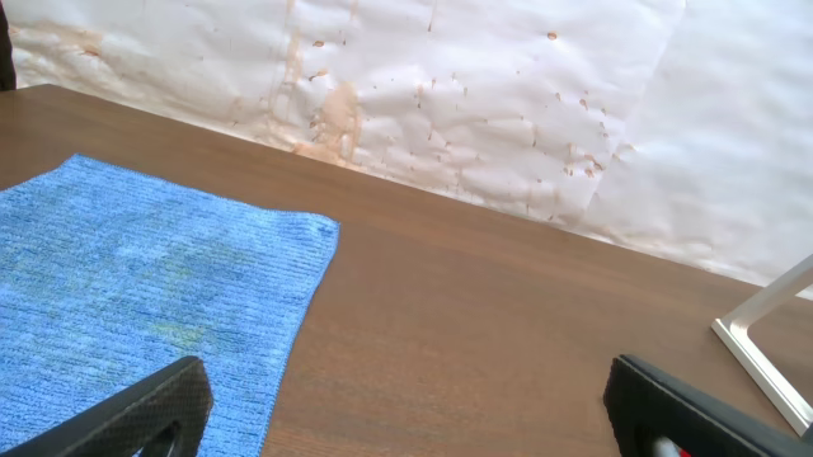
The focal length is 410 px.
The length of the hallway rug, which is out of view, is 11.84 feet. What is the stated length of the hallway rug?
The stated length of the hallway rug is 11.84 feet.
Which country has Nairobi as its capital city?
Kenya
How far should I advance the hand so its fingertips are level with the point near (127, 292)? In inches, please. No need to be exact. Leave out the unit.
7
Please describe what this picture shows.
The picture shows a blue cloth with faint yellowish stains on a brown wooden surface, with a stained white covering behind it, a pale metallic frame at the right and dark gripper fingers at the lower edges.
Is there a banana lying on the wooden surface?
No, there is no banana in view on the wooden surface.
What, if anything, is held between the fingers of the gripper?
The gripper does not appear to be holding anything.
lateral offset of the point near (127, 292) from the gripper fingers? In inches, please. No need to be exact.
left 8
